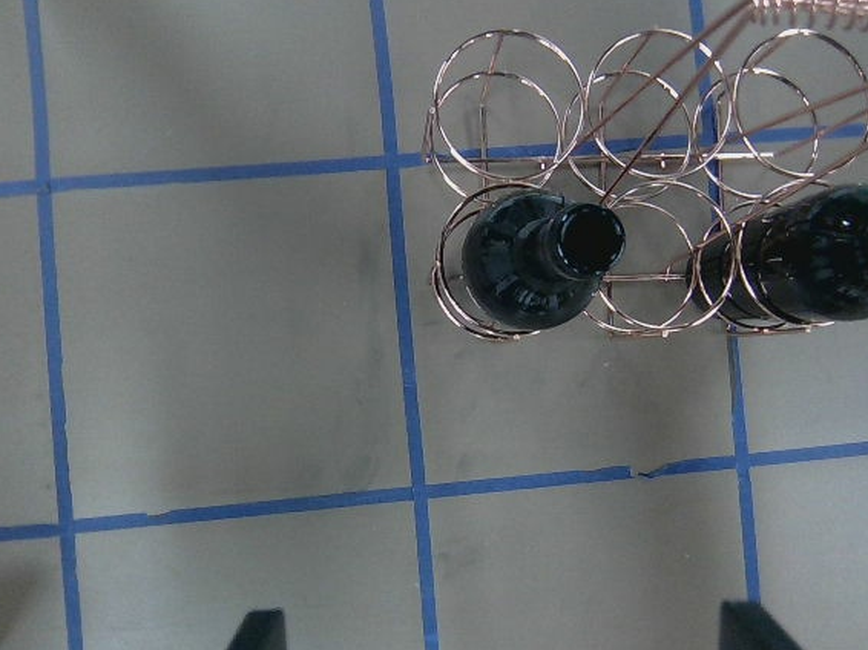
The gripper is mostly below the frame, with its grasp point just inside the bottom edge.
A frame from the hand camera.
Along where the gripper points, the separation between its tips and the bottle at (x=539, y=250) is 0.13 m.
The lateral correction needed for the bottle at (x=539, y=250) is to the right.
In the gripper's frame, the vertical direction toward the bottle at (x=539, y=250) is up.
